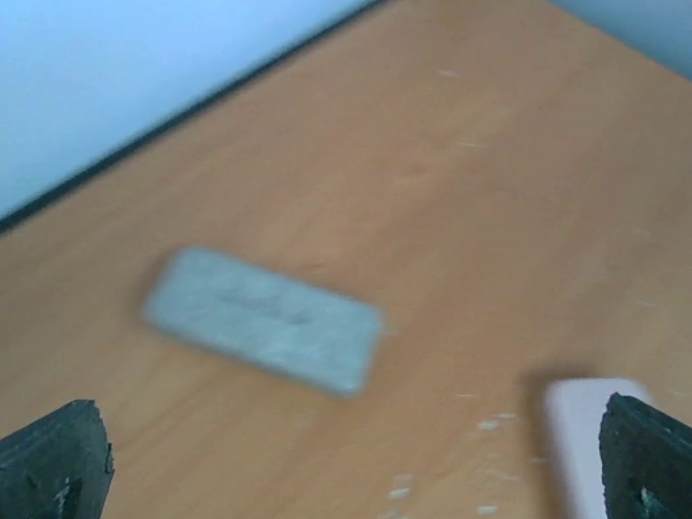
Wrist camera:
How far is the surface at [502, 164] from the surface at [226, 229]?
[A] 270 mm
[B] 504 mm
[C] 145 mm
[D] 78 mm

[A]

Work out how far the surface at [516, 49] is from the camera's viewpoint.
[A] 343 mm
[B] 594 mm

[B]

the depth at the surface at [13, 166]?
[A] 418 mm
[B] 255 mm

[A]

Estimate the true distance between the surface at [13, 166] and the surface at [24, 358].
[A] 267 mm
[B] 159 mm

[B]

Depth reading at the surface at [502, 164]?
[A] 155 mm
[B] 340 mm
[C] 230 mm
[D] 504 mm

[D]

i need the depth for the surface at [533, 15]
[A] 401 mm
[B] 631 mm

[B]

